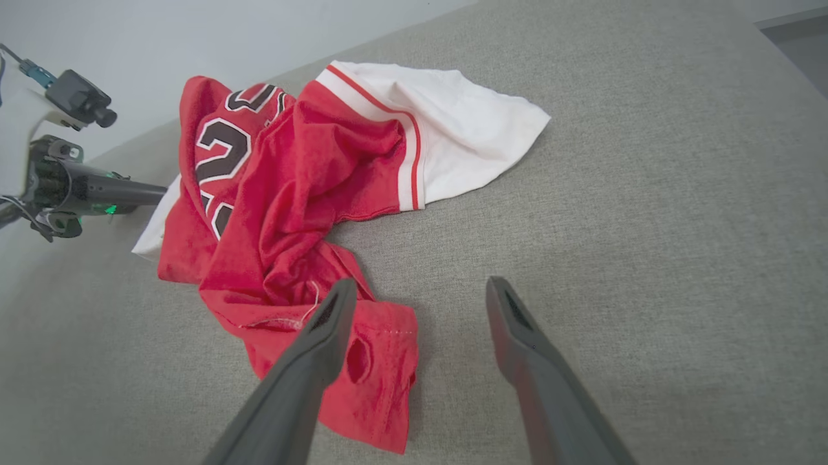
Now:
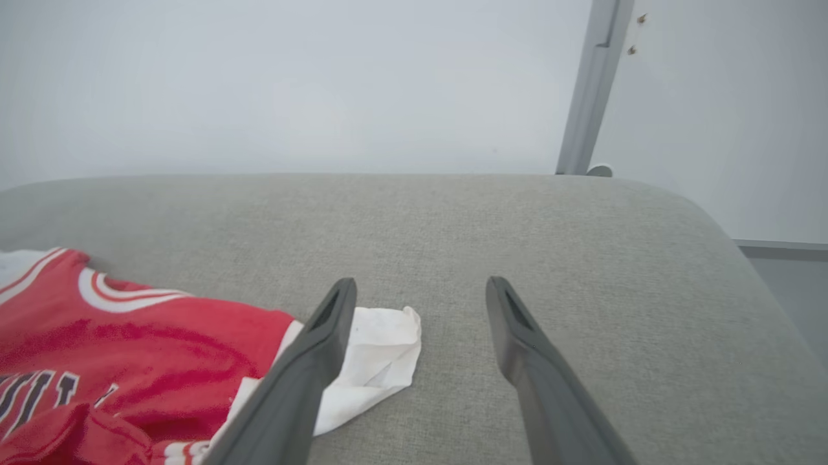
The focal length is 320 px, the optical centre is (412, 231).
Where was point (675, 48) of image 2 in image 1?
out of view
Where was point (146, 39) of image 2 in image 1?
out of view
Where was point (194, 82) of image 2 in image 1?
[152, 17]
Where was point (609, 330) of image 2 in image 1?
[577, 85]
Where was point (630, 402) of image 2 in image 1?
[598, 129]
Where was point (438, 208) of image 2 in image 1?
[411, 44]
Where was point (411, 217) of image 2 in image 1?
[388, 59]
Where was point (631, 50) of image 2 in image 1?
out of view
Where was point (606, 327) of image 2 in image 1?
[575, 84]
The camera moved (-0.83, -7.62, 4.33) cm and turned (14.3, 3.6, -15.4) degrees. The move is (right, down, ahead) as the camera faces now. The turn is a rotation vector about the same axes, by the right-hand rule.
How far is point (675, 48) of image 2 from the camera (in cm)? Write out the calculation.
Match in image 1: out of view, so can't triangulate
Estimated depth ≈ 41.7 cm
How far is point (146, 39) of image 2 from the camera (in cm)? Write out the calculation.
Match in image 1: out of view, so can't triangulate
Estimated depth ≈ 45.9 cm
